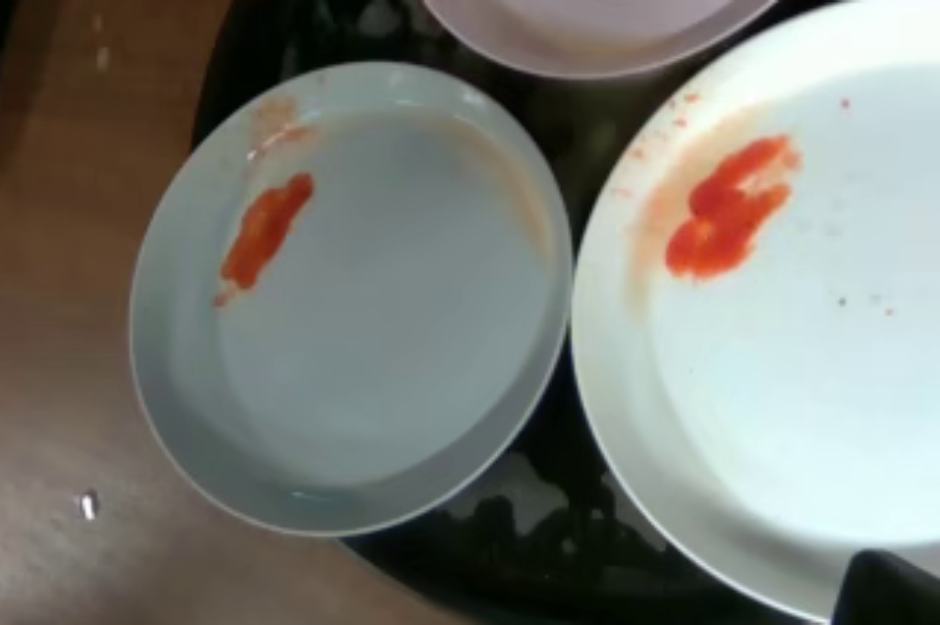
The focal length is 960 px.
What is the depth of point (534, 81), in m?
0.38
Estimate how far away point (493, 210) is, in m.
0.37
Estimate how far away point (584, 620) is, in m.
0.32
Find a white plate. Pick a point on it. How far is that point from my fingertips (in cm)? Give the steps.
Where the fingertips would meet: pixel (369, 596), depth ≈ 9.5 cm
White plate: pixel (343, 381), depth ≈ 38.1 cm
Forward = object depth − fingertip depth = 38.1 − 9.5 = 28.6 cm
Right of the fingertips ≈ -1.1 cm
Down from the fingertips ≈ 2.0 cm
Total distance = √(forward² + right² + down²) = √(28.6² + (-1.1)² + 2.0²) = 28.7 cm
